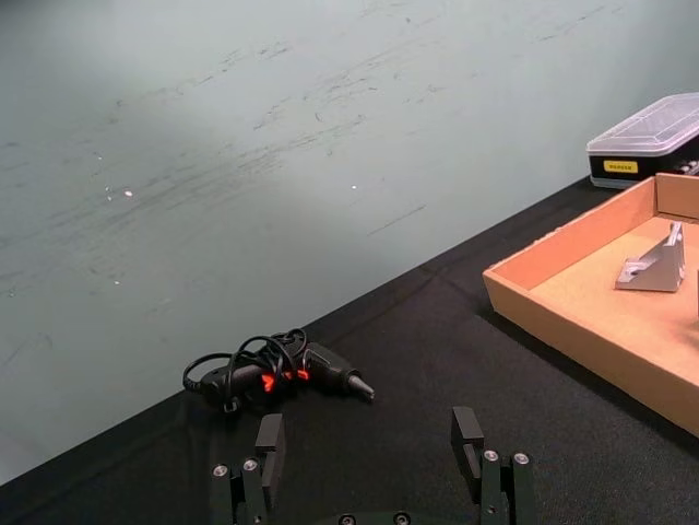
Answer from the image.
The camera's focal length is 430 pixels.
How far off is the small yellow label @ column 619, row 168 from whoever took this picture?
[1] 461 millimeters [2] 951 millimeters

1

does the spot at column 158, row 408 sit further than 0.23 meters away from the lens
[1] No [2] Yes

2

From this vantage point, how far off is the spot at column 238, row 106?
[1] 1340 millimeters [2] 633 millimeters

2

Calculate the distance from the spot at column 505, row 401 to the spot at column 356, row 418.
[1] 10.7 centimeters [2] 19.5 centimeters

1

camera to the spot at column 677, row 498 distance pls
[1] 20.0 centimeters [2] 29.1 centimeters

1

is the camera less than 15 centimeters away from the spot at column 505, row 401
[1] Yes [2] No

2

